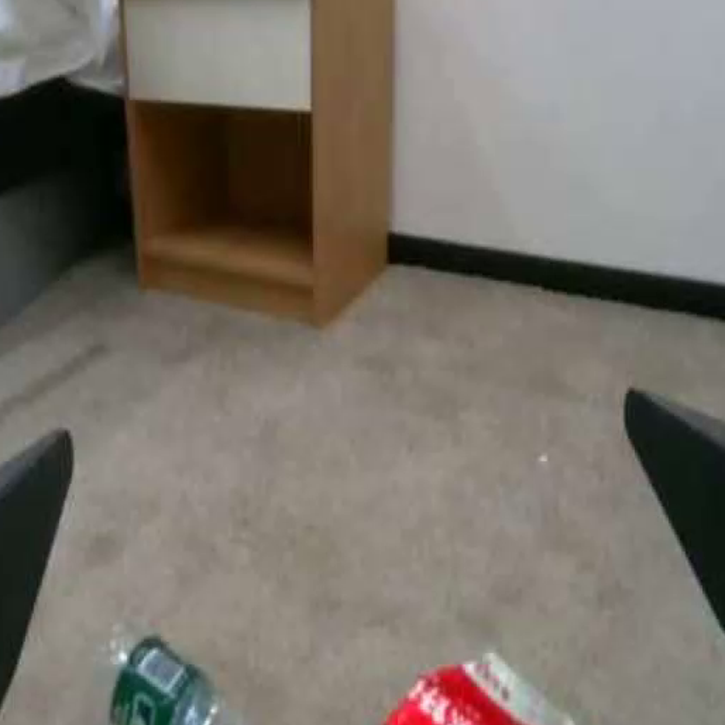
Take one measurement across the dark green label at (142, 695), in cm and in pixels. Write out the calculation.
Physical span ≈ 5.2 cm
Edges: (115, 685), (178, 710)
Span in the image = √((178 − 115)² + (710 − 685)²) = 68 px
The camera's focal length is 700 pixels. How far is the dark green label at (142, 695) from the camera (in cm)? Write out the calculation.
Depth = focal length × physical span ÷ span in the image = 700 × 5.2 ÷ 68 = 53.5 cm
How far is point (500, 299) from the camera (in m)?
1.27
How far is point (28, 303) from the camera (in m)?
1.29
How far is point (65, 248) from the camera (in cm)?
142.7
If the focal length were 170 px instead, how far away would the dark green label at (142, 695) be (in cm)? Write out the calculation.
Depth = focal length × physical span ÷ span in the image = 170 × 5.2 ÷ 68 = 13.0 cm
